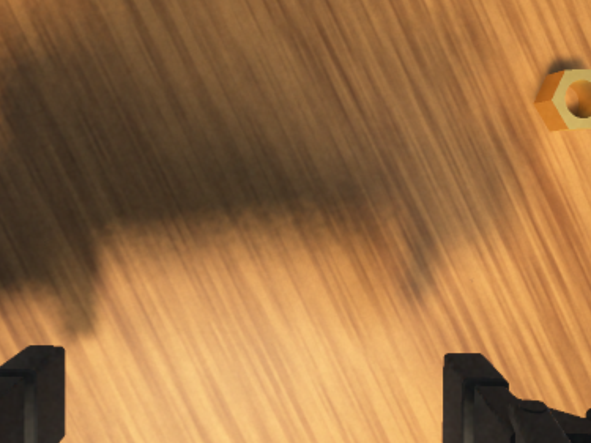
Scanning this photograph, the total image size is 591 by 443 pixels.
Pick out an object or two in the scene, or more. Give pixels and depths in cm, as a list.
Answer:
- nut [587,95]: 18.6 cm

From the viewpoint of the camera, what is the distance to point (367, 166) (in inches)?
7.05

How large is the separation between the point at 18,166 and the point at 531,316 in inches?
6.75

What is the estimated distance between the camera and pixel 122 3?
0.529ft

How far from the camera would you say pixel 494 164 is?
18.7 centimetres

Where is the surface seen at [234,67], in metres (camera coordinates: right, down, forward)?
(-0.019, -0.048, 0.169)

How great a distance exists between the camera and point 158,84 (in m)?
0.17

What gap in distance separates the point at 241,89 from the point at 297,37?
0.080 feet

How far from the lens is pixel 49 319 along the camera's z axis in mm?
166

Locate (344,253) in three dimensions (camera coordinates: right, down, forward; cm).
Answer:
(1.6, 1.0, 18.0)

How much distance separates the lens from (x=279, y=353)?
179 mm

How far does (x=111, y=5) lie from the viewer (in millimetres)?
161

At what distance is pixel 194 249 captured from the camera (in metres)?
0.17
